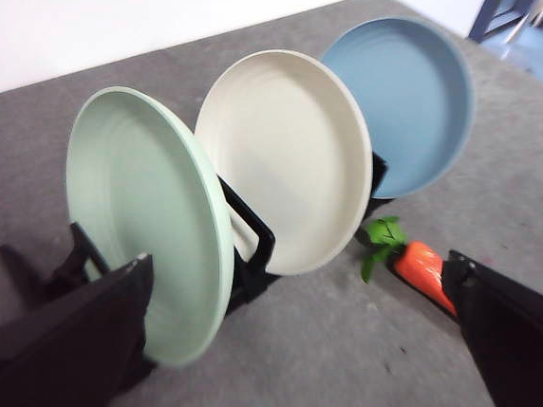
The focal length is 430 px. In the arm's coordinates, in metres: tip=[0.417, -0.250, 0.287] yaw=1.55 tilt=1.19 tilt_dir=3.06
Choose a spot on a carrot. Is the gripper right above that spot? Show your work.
Carrot: at (419, 265)
Spot straight below the gripper: below the image
Gap right in the image ≈ 0.154 m
Gap up in the image ≈ 0.181 m
Image right, in the arm's axes = (cos(yaw), sin(yaw)) = (cos(1.55), sin(1.55)) = (0.021, 1.000)
Image up, in the arm's axes = (-sin(yaw), cos(yaw)) = (-1.000, 0.021)
Move = gap right · image right + gap up · image up = 0.154 · (0.021, 1.000) + 0.181 · (-1.000, 0.021) = (-0.178, 0.158) m
Target = tip + move = (0.417, -0.250) + (-0.178, 0.158) = (0.239, -0.092) m
Distance to move = √((-0.178)² + 0.158²) = 0.238 m
Lined up (within 0.02 m)? 0.238 ≥ 0.02, so no
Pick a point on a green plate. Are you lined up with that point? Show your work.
Green plate: at (144, 191)
Spot straight below the gripper: below the image
Gap right in the image ≈ -0.105 m
Gap up in the image ≈ 0.173 m
Image right, in the arm's axes = (cos(yaw), sin(yaw)) = (cos(1.55), sin(1.55)) = (0.021, 1.000)
Image up, in the arm's axes = (-sin(yaw), cos(yaw)) = (-1.000, 0.021)
Move = gap right · image right + gap up · image up = -0.105 · (0.021, 1.000) + 0.173 · (-1.000, 0.021) = (-0.175, -0.101) m
Target = tip + move = (0.417, -0.250) + (-0.175, -0.101) = (0.242, -0.351) m
Distance to move = √((-0.175)² + (-0.101)²) = 0.202 m
Lined up (within 0.02 m)? 0.202 ≥ 0.02, so no
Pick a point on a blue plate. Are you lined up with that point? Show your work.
Blue plate: at (405, 75)
Spot straight below the gripper: below the image
Gap right in the image ≈ 0.139 m
Gap up in the image ≈ 0.362 m
Image right, in the arm's axes = (cos(yaw), sin(yaw)) = (cos(1.55), sin(1.55)) = (0.021, 1.000)
Image up, in the arm's axes = (-sin(yaw), cos(yaw)) = (-1.000, 0.021)
Move = gap right · image right + gap up · image up = 0.139 · (0.021, 1.000) + 0.362 · (-1.000, 0.021) = (-0.359, 0.147) m
Target = tip + move = (0.417, -0.250) + (-0.359, 0.147) = (0.058, -0.103) m
Distance to move = √((-0.359)² + 0.147²) = 0.388 m
Lined up (within 0.02 m)? 0.388 ≥ 0.02, so no
